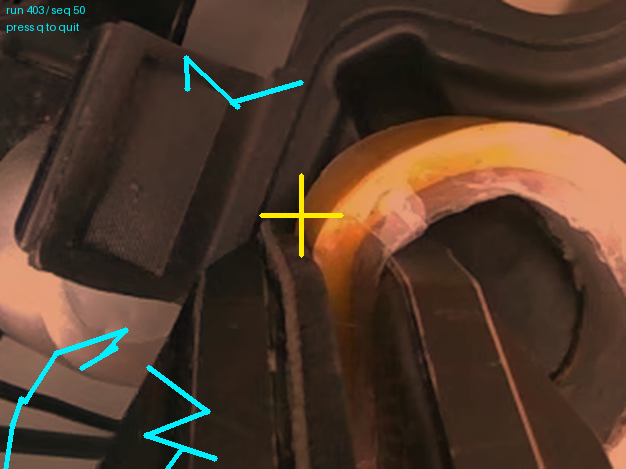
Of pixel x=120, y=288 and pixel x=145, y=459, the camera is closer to pixel x=145, y=459.
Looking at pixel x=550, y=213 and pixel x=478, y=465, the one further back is pixel x=550, y=213.
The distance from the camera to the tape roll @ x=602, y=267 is 99 millimetres.
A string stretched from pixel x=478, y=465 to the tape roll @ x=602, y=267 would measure 42 millimetres.
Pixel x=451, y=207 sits 93 millimetres from the camera.
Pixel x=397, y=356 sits 80 millimetres from the camera.
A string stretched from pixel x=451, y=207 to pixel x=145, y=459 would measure 45 millimetres.
